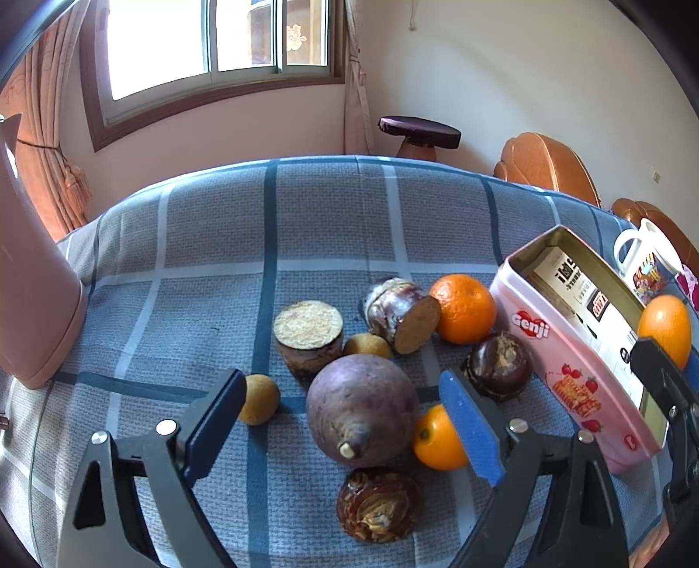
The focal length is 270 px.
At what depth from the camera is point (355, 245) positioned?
0.209 meters

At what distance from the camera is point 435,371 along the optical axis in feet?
0.504

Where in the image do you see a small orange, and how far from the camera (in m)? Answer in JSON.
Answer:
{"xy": [437, 439], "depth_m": 0.099}

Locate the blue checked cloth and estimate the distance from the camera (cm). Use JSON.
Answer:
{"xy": [271, 227], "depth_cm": 20.6}

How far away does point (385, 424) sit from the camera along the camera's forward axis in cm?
9.1

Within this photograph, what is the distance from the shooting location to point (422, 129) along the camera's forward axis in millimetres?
1461

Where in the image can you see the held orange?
(665, 328)

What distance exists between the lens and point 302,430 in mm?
128

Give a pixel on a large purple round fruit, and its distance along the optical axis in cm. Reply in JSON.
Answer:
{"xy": [361, 409], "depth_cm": 9.2}

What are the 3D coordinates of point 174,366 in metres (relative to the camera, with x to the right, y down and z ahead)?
(-0.106, 0.043, 0.143)

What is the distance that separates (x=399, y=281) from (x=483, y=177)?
0.617 ft

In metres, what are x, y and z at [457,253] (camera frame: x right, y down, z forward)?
(0.103, -0.041, 0.220)

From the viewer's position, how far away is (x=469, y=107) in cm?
159.6

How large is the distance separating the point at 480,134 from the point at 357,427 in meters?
2.467

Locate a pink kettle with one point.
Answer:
(31, 280)

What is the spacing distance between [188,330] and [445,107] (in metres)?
2.425

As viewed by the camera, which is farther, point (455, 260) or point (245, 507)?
point (455, 260)

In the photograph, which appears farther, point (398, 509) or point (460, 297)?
point (460, 297)

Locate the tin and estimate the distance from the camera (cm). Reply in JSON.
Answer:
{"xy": [564, 350], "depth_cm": 12.2}

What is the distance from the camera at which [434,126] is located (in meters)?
1.535

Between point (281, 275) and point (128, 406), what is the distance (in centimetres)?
14.6

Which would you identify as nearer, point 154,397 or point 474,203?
point 154,397

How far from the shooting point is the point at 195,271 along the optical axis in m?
0.193
